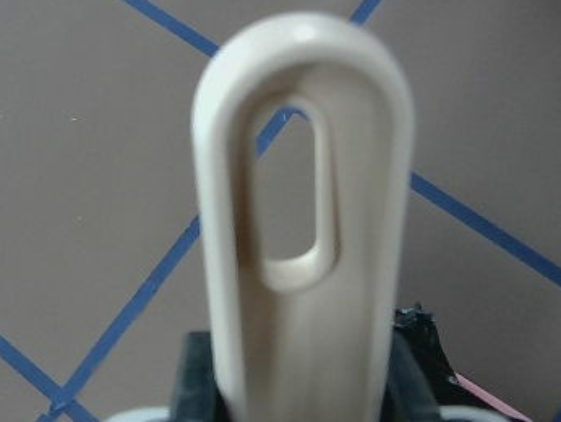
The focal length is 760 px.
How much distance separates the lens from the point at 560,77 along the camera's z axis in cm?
47.6

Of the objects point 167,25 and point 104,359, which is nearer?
point 104,359

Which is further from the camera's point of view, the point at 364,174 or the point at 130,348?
the point at 130,348

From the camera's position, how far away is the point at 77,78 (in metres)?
0.503

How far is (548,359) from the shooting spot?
434 millimetres

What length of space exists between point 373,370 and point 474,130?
0.356m

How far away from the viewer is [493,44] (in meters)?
0.485

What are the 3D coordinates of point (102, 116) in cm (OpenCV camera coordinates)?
(-11.7, -6.3, 49.4)

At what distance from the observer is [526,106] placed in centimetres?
47.3

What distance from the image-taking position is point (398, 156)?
118mm

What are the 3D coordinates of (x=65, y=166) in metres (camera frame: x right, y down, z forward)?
(-0.140, -0.029, 0.488)

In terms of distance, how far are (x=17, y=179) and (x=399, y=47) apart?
0.263m

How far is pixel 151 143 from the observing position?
487 millimetres

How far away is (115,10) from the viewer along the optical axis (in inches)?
20.24

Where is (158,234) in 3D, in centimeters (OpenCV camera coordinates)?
(-7.6, 1.5, 47.0)

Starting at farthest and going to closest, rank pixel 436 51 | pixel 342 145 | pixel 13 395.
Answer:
pixel 436 51
pixel 13 395
pixel 342 145

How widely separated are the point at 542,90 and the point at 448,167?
3.04 inches

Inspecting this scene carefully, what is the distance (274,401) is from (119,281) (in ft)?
1.096

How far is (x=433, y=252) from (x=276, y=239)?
0.094 m

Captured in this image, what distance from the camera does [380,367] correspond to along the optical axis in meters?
0.139

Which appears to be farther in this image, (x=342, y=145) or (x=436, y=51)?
(x=436, y=51)

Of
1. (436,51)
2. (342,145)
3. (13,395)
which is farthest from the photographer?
(436,51)

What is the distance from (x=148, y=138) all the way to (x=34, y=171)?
0.256ft
